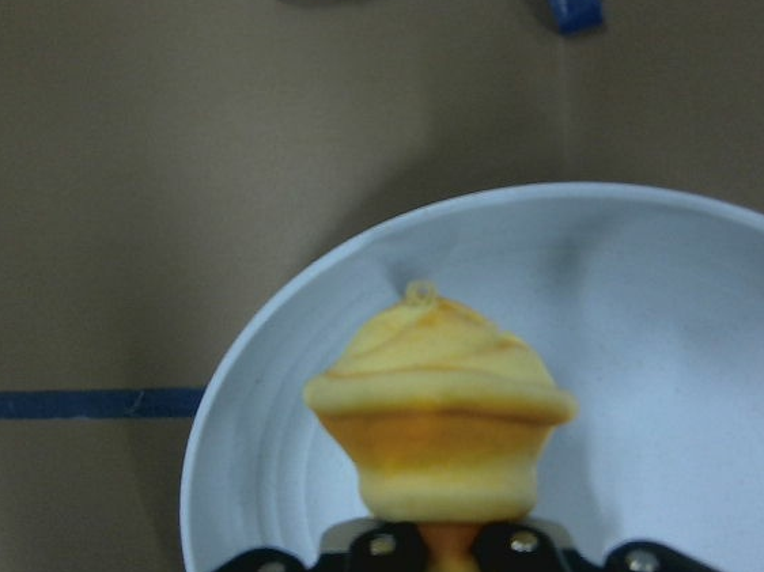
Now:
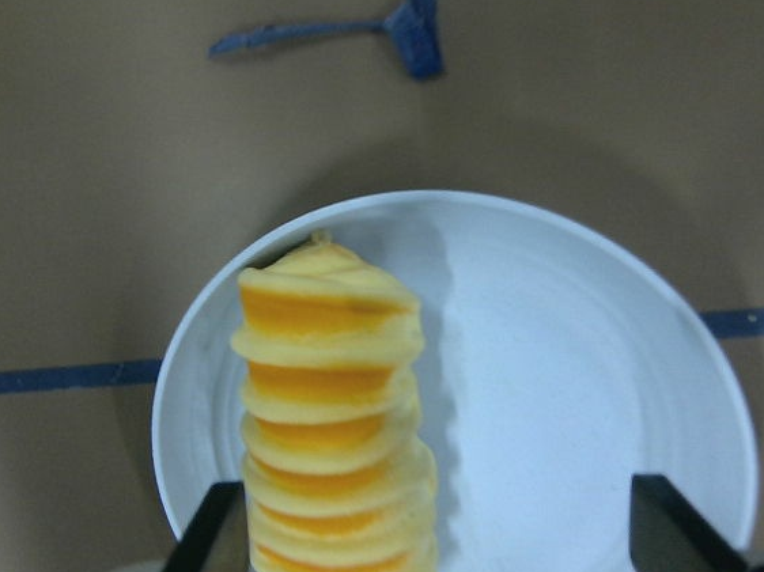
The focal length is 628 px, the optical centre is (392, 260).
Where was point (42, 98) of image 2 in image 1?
[58, 47]
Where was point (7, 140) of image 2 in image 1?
[10, 101]
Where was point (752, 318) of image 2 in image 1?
out of view
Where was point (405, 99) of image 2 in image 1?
[547, 61]
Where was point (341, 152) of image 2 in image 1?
[452, 131]
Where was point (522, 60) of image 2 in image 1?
[717, 12]
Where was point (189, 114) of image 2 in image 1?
[250, 74]
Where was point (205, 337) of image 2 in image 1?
[259, 369]
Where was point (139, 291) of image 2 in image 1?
[169, 301]
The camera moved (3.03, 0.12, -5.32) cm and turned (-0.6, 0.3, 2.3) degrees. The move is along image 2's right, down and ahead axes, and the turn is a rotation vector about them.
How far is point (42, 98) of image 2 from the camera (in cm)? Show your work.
Match in image 1: (58, 47)
Lens distortion: small
Corrected for the turn = (58, 47) rotated by (0.6, -0.3, -2.3) degrees = (44, 53)
Disparity in y = 53 - 98 = -45 px
Pixels from centre = 53 - 260 = -207 px
Depth = (focal length * move down - pixels from centre * move ahead) / disparity = (628 * 0.12 - (-207) * (-5.32)) / (-45) = (75.36 - 1101.24) / (-45) = -1025.88 / (-45) = 22.8 cm
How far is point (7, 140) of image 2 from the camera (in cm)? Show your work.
Match in image 1: (10, 101)
Lens distortion: small
Corrected for the turn = (10, 101) rotated by (0.6, -0.3, -2.3) degrees = (-2, 109)
Disparity in y = 109 - 140 = -31 px
Pixels from centre = 109 - 260 = -151 px
Depth = (focal length * move down - pixels from centre * move ahead) / disparity = (628 * 0.12 - (-151) * (-5.32)) / (-31) = (75.36 - 803.32) / (-31) = -727.96 / (-31) = 23.5 cm
